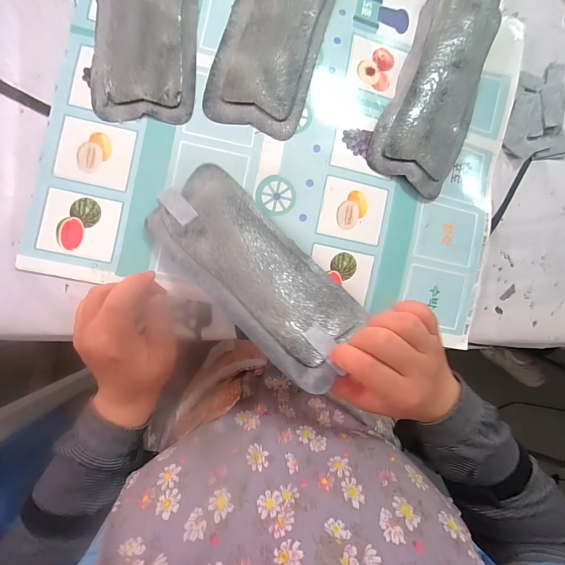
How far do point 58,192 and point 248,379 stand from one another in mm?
282

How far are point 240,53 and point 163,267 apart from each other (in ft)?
0.74

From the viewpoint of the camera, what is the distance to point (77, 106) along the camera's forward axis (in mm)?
294

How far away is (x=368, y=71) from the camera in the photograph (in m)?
0.33

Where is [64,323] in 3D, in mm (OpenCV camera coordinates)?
(-208, 39, 287)

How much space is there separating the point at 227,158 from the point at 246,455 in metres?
0.28

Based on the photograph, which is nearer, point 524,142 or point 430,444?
point 430,444

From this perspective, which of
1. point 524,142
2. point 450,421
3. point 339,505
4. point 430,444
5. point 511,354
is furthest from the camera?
point 511,354

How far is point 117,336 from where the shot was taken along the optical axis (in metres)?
0.24

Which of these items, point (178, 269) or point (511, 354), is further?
point (511, 354)

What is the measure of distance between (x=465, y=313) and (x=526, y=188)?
174 mm

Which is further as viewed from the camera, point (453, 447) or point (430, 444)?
point (430, 444)

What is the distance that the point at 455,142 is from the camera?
33.0 cm

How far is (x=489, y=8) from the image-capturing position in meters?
0.33

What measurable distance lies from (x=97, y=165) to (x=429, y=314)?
329 millimetres

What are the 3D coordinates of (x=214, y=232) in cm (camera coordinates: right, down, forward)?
(-6.4, -4.7, 28.3)

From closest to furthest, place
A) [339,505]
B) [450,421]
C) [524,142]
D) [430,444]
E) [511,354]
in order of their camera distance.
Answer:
[339,505] < [450,421] < [430,444] < [524,142] < [511,354]

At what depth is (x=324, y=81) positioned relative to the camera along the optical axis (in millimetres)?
318

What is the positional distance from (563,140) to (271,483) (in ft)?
1.63

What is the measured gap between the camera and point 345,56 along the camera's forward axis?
0.32 m

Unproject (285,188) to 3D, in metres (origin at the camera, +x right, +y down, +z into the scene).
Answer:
(0.003, -0.097, 0.312)

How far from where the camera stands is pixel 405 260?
33.0 centimetres

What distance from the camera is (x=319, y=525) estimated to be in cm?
20.1
